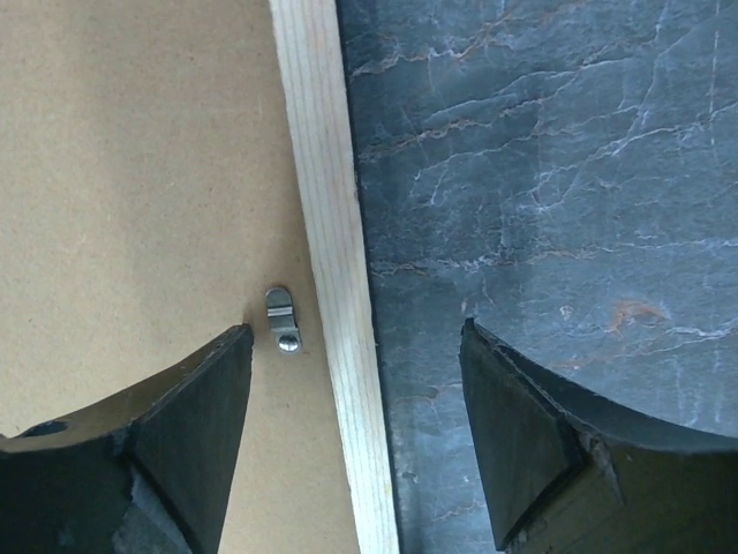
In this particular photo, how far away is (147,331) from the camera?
161 mm

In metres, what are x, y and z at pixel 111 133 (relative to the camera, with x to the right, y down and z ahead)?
(-0.071, -0.040, 0.136)

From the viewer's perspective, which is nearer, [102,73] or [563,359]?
[102,73]

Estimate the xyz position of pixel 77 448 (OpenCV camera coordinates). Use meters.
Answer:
(-0.034, 0.020, 0.058)

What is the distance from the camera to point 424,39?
0.13 metres

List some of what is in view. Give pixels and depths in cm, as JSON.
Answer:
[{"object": "rail", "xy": [324, 173], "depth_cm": 13.5}, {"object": "small metal turn clip", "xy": [281, 317], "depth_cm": 15.7}, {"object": "board", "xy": [72, 173], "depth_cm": 14.0}]

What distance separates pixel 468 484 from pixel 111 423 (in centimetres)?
15.2

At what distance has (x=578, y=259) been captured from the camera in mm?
154

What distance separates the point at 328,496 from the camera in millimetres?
192

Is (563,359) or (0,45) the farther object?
(563,359)

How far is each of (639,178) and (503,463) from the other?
92mm

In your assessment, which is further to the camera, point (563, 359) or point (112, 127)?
point (563, 359)

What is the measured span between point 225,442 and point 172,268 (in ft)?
0.20

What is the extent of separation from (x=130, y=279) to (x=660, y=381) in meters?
0.18

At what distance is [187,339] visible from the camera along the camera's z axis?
16.2 centimetres

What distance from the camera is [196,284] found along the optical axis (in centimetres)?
15.4

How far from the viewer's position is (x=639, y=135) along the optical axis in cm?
13.9

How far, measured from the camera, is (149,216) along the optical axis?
0.475 feet
